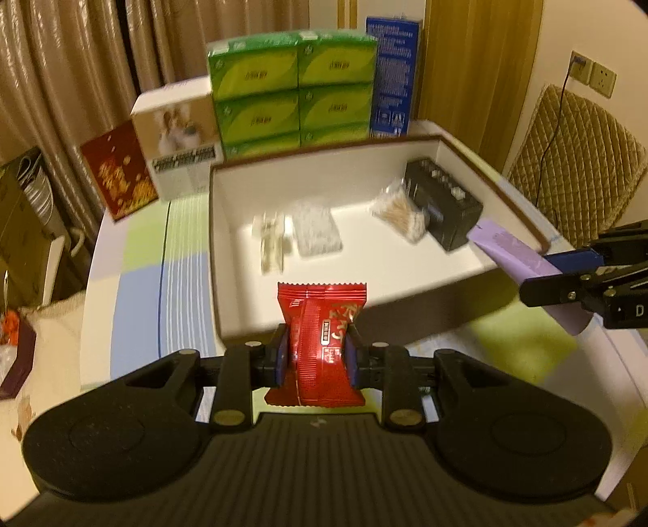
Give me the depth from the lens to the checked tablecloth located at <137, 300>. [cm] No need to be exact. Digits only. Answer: 36
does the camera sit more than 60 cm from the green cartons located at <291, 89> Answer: No
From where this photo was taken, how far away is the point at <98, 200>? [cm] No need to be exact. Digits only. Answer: 122
